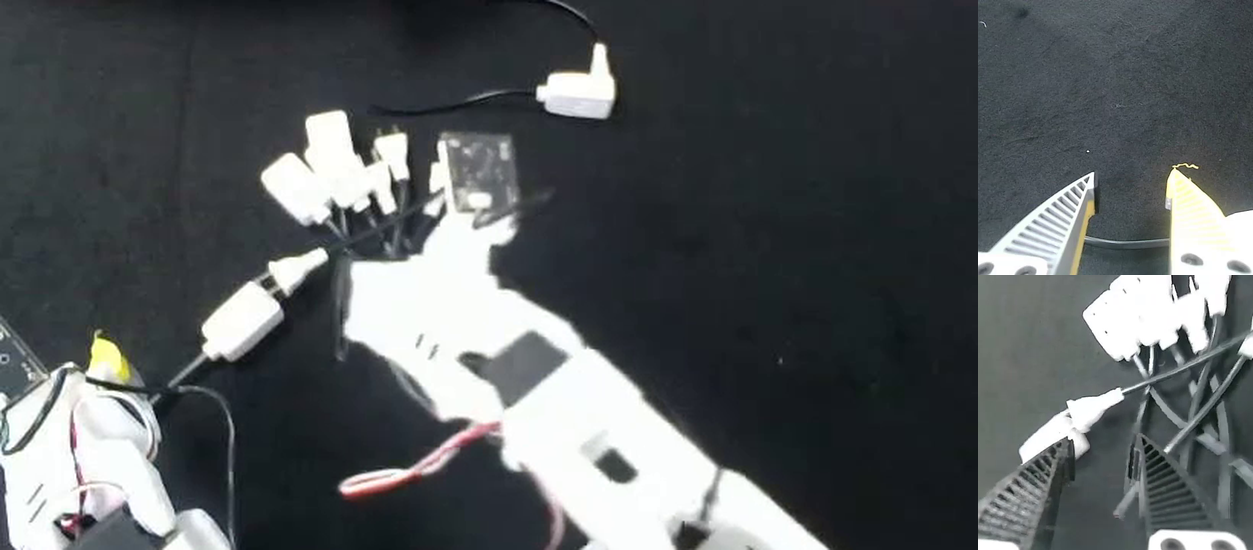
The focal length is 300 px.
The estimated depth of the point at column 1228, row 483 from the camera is 0.183 metres.
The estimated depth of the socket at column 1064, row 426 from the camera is 0.230 metres.
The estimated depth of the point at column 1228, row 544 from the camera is 0.078 metres.
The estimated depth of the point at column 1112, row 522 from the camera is 0.217 metres.
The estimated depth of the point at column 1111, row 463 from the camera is 0.228 metres.
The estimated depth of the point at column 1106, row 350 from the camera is 0.253 metres.
